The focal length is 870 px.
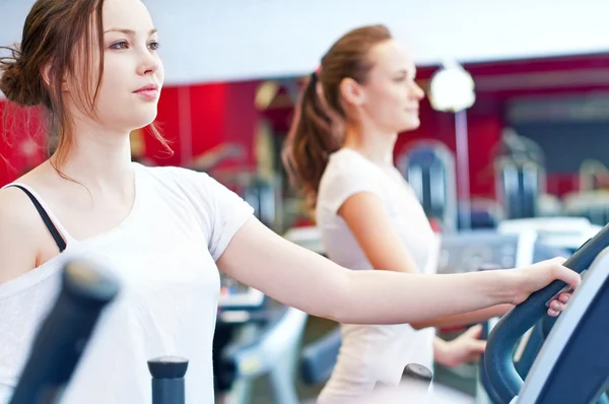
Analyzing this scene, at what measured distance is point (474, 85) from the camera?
15.7 ft

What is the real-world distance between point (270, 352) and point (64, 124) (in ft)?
9.09

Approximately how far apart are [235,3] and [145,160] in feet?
3.76

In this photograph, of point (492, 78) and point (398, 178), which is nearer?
point (398, 178)

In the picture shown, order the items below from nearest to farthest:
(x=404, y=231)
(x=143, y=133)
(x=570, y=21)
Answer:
(x=404, y=231), (x=570, y=21), (x=143, y=133)

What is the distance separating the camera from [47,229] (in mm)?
1292

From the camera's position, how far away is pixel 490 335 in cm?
128

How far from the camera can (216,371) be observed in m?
4.39

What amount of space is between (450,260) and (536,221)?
52.2 inches

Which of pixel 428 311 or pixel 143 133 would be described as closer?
pixel 428 311

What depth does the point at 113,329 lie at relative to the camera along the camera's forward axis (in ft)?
4.23

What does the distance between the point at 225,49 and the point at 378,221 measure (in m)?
2.71

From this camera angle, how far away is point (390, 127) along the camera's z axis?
2238mm

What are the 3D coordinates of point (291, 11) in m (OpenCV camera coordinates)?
(-0.06, -0.94, 4.30)

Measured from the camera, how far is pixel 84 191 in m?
1.40

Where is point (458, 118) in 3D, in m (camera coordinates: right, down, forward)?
(0.89, -0.48, 5.00)

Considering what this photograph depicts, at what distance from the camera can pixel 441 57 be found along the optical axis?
4.33 m

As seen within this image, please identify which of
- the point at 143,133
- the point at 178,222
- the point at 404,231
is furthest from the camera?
the point at 143,133

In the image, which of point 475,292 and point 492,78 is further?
point 492,78

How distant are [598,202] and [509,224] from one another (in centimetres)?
56

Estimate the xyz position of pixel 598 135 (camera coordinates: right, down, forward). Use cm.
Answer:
(168, -38, 495)

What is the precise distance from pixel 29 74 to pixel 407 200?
1.01 m

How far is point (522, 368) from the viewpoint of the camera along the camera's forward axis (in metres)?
1.74
